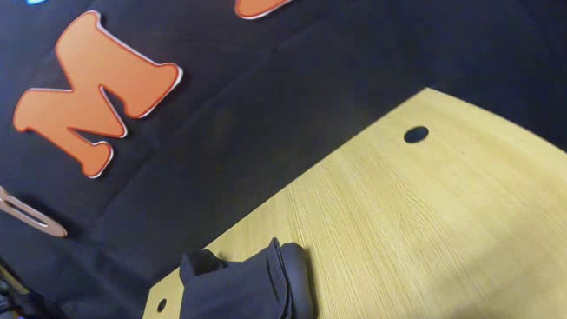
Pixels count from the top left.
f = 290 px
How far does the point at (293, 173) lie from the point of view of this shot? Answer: 62.1 centimeters.
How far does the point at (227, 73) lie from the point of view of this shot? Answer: 46.8 centimeters.
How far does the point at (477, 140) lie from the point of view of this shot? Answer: 40.5 centimeters.
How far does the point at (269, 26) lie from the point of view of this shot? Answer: 43.1 centimeters.
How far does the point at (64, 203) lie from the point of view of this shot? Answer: 55.3 centimeters.
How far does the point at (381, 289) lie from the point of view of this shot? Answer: 31.3 centimeters.
